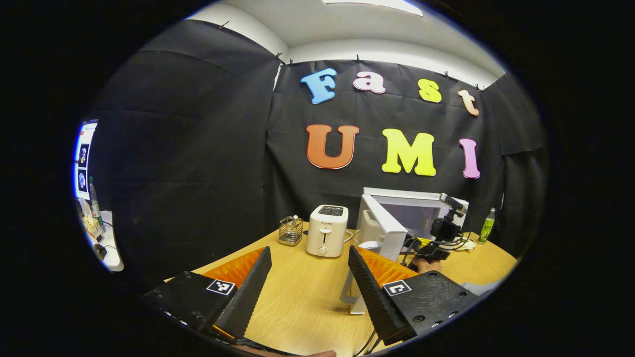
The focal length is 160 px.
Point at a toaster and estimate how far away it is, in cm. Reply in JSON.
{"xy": [329, 216], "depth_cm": 48.9}
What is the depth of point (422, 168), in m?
0.77
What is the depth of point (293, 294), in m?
0.28
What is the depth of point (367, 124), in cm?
86.8
